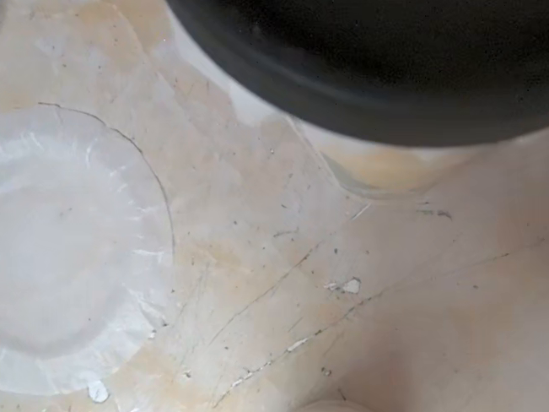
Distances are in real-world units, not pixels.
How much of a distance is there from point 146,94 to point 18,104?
0.190ft

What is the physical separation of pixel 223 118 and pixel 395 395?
0.435 ft

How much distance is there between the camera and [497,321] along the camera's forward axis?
227 mm

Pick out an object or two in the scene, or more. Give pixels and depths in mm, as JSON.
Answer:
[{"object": "leak-proof paper sheet", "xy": [44, 252], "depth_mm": 257}]

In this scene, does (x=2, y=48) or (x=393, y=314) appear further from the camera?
(x=2, y=48)

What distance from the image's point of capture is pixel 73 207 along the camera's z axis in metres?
0.26

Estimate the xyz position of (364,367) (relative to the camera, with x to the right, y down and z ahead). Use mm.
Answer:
(39, 64, 231)

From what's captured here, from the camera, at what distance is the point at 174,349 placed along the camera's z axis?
0.24 metres

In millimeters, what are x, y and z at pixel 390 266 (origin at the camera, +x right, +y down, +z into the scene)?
(50, 24, 236)

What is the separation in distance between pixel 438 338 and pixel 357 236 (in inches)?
2.06

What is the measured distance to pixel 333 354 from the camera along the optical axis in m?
0.23

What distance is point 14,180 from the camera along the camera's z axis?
0.862 ft

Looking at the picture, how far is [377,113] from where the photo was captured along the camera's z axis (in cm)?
7.1

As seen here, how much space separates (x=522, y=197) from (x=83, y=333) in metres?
0.20

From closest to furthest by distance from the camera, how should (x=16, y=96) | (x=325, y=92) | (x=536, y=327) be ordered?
(x=325, y=92) < (x=536, y=327) < (x=16, y=96)

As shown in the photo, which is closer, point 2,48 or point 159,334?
point 159,334

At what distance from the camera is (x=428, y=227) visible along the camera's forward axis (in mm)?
236

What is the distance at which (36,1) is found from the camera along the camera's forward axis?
10.72 inches
